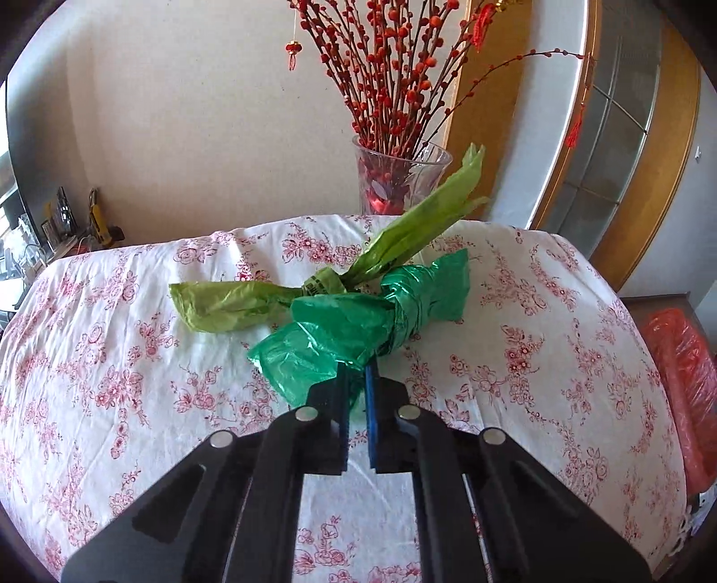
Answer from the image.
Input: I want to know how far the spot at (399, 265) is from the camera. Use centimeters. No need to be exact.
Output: Around 16 centimeters.
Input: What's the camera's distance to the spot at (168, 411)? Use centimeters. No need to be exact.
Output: Around 11 centimeters.
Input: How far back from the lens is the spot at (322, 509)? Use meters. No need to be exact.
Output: Around 0.09 meters.
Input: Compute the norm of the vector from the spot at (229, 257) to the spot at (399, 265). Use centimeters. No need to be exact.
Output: Around 12 centimeters.
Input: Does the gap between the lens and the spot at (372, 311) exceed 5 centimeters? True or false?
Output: True.
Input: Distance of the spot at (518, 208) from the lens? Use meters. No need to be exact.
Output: Around 0.70 meters.
